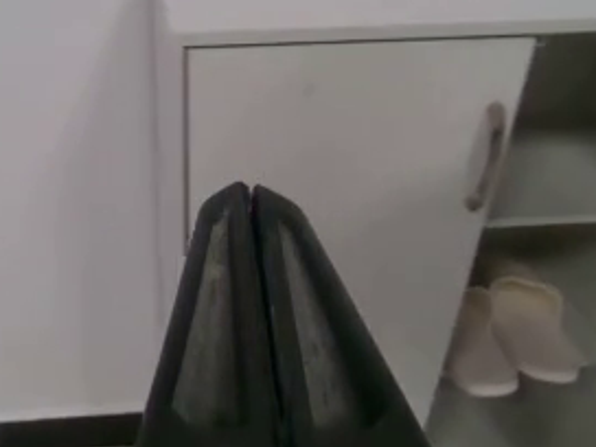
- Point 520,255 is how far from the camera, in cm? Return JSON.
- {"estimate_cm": 93.4}
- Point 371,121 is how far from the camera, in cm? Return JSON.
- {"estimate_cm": 52.1}
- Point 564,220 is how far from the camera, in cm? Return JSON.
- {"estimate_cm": 68.8}
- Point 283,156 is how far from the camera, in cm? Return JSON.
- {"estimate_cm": 52.1}
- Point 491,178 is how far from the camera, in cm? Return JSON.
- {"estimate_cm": 56.3}
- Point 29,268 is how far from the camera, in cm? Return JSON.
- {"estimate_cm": 83.1}
